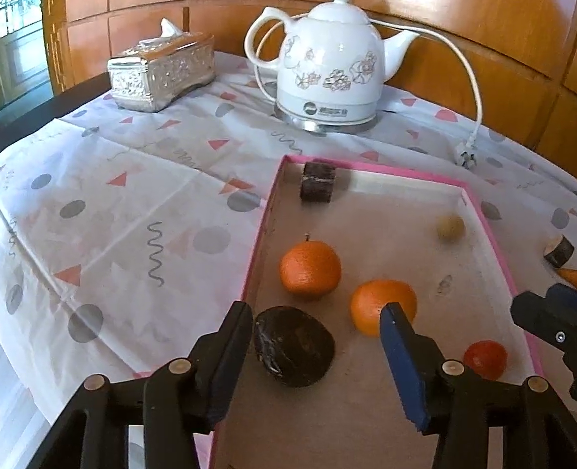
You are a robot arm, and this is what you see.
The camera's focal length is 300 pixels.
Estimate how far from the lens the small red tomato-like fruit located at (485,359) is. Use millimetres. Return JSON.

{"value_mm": 144}

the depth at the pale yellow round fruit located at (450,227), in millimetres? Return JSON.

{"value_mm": 242}

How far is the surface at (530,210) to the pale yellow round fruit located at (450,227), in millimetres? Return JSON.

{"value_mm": 162}

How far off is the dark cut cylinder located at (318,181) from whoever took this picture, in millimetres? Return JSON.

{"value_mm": 248}

